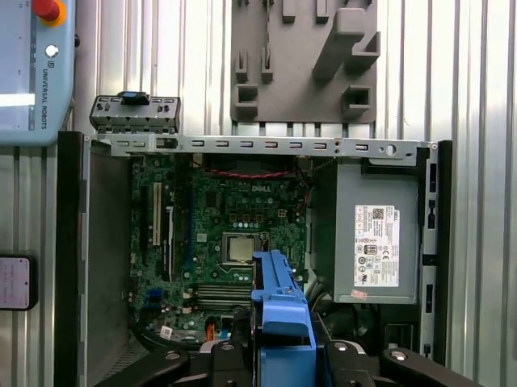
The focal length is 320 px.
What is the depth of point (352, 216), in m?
0.302
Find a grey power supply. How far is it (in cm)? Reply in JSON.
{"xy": [376, 243], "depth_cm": 30.1}
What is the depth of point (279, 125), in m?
0.456
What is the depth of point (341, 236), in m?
0.302
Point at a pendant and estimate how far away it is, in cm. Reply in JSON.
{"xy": [32, 72], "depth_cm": 42.0}
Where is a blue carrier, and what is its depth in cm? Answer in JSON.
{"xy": [279, 306], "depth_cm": 12.4}
